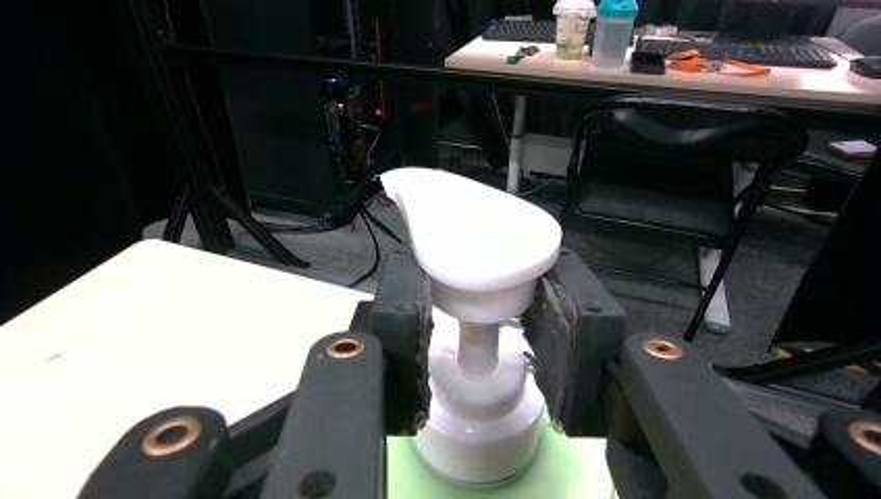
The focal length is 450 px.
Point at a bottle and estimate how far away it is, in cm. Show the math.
Position in the image: (620, 23)
Edges: (597, 30), (630, 36)
Size in the image = sqrt((630 - 597)**2 + (36 - 30)**2) = 34 px
Physical size ~ 7.5 cm
Distance from the camera = focal length * physical size / size in the image = 450 * 7.5 / 34 = 99.3 cm
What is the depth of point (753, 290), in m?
1.510
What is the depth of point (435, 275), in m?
0.091
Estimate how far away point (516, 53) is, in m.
1.189
